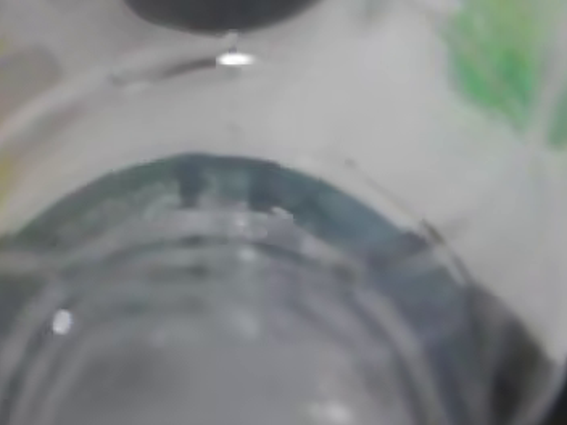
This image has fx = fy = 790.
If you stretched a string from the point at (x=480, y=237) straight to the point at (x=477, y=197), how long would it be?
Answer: About 1.2cm
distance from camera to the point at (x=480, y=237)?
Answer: About 18.1cm
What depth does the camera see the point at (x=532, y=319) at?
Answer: About 16.7cm
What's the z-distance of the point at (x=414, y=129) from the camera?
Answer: About 20.4cm
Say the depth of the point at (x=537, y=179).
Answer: About 19.0cm
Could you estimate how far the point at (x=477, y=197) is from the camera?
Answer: About 18.8cm
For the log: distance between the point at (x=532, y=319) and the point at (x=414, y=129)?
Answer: About 5.8cm
